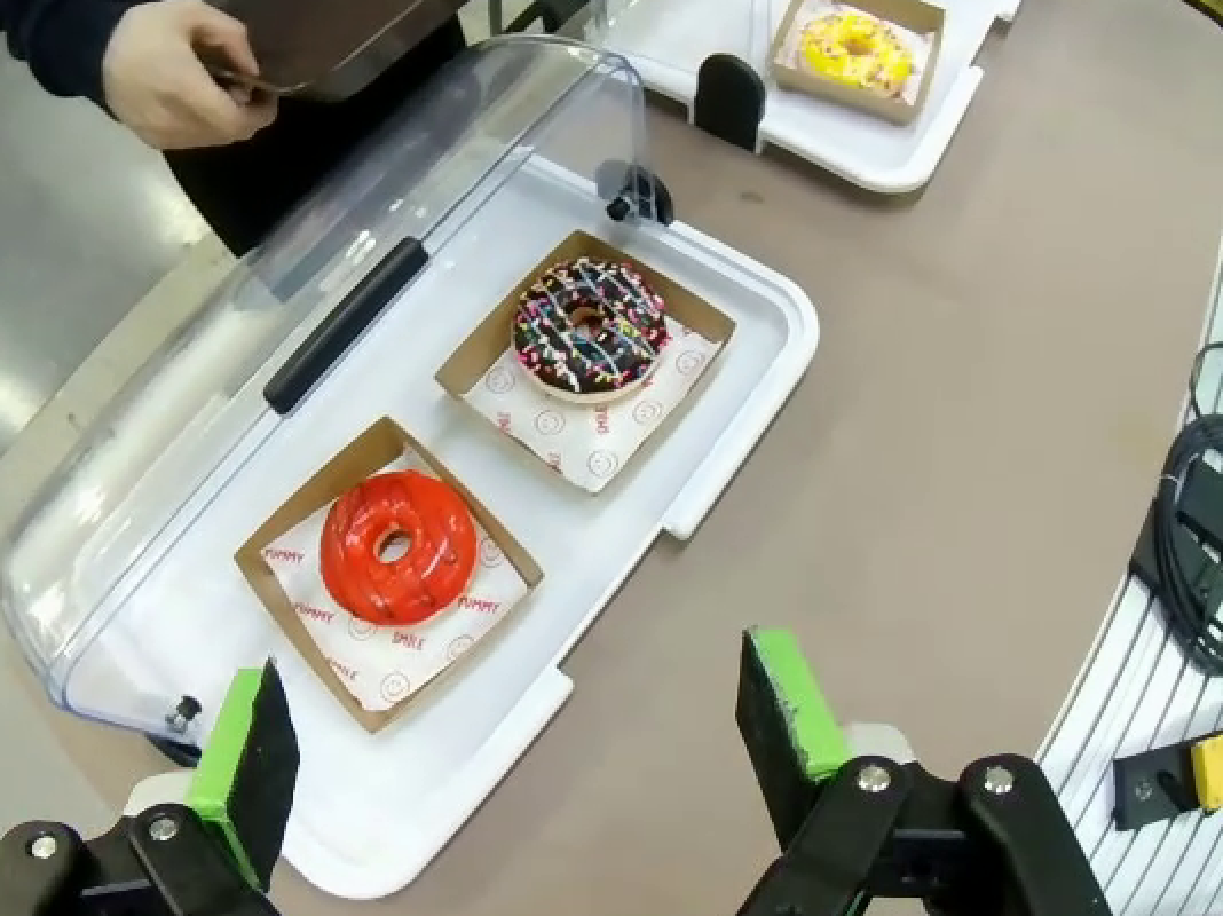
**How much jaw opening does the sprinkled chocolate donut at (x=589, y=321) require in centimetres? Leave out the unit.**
9.1

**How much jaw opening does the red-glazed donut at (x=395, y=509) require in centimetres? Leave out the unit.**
8.9

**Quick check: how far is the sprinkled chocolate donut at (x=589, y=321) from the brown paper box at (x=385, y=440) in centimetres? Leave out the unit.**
14.9

